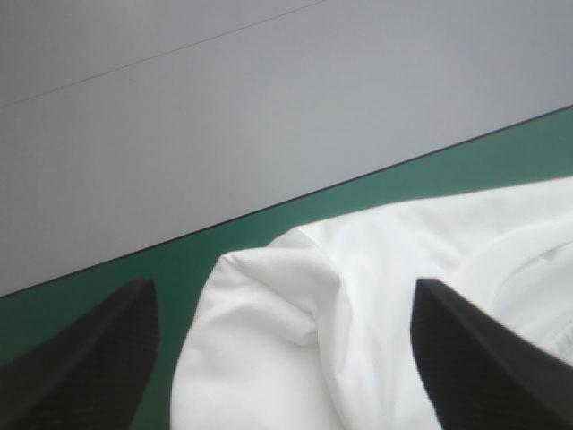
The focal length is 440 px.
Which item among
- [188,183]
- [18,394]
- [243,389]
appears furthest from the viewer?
[188,183]

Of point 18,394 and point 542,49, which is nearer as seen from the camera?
point 18,394

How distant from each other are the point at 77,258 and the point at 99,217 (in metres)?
0.033

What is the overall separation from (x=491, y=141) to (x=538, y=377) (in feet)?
0.834

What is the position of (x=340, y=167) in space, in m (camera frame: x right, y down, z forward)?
(0.040, -0.017, 0.305)

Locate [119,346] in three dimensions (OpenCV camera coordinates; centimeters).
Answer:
(-3.5, 3.3, 9.5)

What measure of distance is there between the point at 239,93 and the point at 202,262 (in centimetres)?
15.8

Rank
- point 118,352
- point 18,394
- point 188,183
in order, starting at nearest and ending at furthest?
point 18,394 → point 118,352 → point 188,183

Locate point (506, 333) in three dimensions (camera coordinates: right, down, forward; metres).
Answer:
(0.044, 0.028, 0.088)

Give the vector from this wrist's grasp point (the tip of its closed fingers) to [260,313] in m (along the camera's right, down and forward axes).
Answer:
(-0.014, 0.035, 0.127)

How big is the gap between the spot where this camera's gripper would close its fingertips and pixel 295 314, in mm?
130

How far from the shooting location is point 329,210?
285 millimetres

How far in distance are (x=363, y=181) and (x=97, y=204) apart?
0.190 meters

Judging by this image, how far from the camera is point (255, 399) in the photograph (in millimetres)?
225

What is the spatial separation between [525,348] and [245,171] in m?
0.249

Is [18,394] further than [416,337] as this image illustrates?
No

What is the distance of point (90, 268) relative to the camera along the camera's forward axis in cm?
29.0

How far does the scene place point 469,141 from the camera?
11.99 inches

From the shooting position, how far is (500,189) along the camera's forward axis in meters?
0.273

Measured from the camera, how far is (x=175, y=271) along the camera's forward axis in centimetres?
27.7

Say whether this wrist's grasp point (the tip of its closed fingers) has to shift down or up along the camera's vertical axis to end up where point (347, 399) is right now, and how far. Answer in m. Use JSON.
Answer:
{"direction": "down", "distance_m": 0.068}

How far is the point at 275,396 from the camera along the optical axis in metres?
0.225

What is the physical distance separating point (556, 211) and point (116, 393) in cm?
25.6

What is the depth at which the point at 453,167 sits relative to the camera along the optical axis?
0.948 ft

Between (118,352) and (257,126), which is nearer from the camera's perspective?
(118,352)

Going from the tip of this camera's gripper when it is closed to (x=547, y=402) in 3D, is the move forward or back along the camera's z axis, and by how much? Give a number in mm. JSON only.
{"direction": "back", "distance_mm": 55}

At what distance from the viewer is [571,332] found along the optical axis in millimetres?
216
